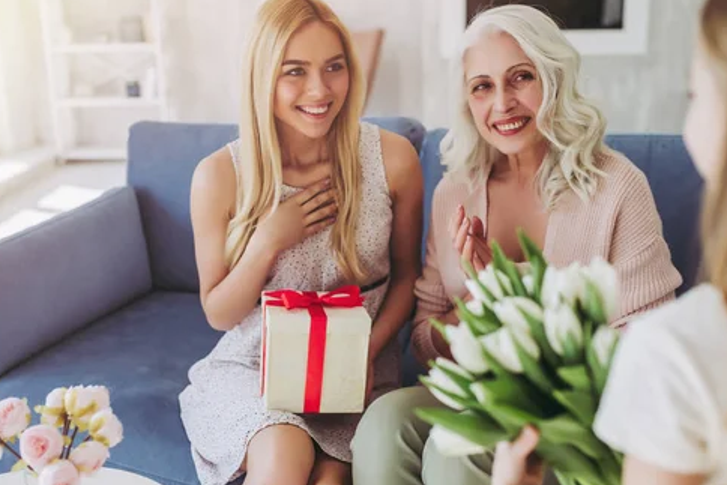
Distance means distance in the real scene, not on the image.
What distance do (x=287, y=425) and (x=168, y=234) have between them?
0.98m

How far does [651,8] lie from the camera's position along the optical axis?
5.12 m

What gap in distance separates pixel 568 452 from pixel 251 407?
811 mm

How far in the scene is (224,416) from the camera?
5.40ft

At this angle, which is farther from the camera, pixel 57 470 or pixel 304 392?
pixel 304 392

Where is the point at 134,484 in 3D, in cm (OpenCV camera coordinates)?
(-38, 40, 141)

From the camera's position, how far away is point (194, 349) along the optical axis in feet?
6.85

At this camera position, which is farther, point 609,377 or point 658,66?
point 658,66

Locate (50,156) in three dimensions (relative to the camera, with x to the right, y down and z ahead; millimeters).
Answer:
(-1919, -525, 5152)

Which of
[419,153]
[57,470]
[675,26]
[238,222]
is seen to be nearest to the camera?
[57,470]

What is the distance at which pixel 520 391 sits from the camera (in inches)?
36.3

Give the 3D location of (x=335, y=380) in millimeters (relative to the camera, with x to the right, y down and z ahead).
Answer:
(-50, 249, 1520)

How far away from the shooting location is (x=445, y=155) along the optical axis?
6.09 ft

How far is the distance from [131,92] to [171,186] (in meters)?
3.21

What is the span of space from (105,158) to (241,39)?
1164mm

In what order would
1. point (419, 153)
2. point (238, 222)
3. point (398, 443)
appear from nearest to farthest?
point (398, 443)
point (238, 222)
point (419, 153)

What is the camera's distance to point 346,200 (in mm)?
1798

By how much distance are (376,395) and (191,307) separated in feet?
2.57

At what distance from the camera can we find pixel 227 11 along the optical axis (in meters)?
5.45

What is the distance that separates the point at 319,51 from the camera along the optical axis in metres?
1.69

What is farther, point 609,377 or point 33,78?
point 33,78

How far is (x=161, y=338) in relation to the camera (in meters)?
2.13

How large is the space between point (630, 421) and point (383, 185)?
1.11 metres
